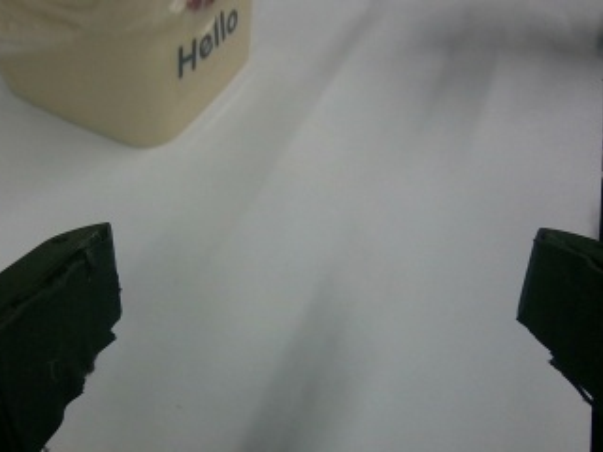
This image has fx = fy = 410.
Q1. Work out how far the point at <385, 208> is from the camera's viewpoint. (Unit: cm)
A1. 26.1 cm

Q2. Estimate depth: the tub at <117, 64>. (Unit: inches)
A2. 8.4 in

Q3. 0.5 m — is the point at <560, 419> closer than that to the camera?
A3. Yes

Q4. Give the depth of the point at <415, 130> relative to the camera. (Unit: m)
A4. 0.304 m

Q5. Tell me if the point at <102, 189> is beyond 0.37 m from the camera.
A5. No

